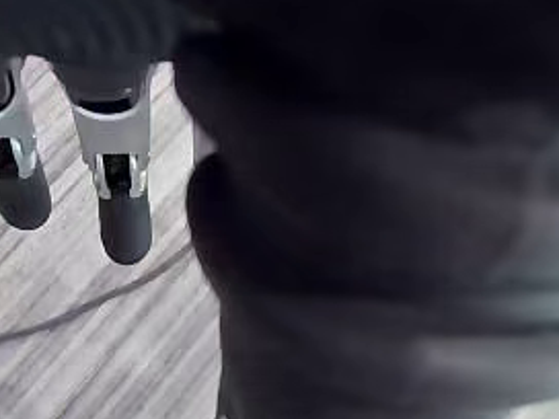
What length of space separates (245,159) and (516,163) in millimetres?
25

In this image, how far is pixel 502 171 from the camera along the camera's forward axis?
58mm

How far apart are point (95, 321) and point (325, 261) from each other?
0.579 meters

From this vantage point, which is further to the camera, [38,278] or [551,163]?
[38,278]

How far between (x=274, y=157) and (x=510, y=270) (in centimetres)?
2.5

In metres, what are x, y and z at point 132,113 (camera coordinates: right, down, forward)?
(-0.033, -0.021, 0.142)

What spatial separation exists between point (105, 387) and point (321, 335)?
58.4 cm

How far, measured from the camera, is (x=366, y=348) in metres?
0.066

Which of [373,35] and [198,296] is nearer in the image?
[373,35]

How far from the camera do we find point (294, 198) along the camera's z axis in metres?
0.064

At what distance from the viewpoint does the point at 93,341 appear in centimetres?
59.9

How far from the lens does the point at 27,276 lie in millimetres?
587

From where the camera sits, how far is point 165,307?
2.097 feet

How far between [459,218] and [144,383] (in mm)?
604

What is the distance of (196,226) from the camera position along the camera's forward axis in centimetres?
7.5

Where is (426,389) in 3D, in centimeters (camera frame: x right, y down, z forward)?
(1.6, 2.0, 6.9)

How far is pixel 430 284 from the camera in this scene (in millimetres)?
63

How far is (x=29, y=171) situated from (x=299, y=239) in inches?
4.97

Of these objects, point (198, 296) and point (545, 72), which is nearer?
point (545, 72)

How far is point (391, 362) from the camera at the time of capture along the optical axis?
6.6 centimetres

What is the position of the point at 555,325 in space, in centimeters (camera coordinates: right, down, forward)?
(2.8, 1.2, 6.7)
